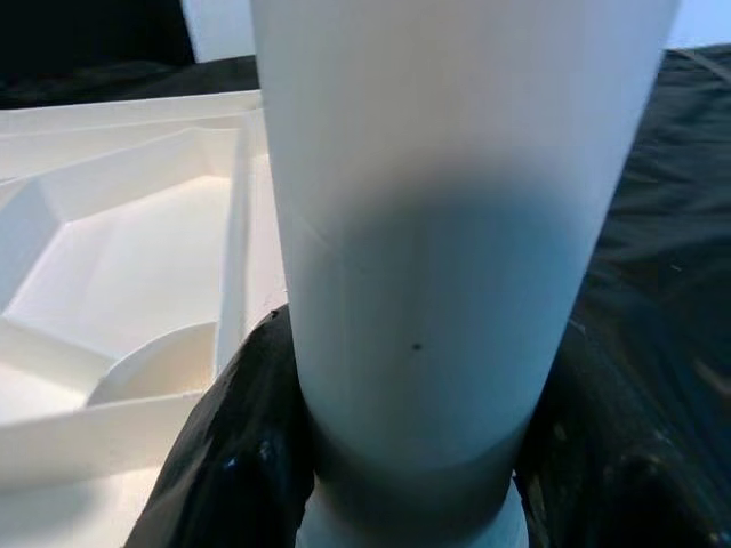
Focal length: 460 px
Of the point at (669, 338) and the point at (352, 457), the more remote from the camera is the point at (669, 338).
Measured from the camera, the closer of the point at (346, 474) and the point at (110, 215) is the point at (346, 474).
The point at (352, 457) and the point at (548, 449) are 27 mm apart.
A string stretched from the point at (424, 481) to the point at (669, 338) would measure 156 mm.
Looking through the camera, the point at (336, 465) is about 64 mm away.
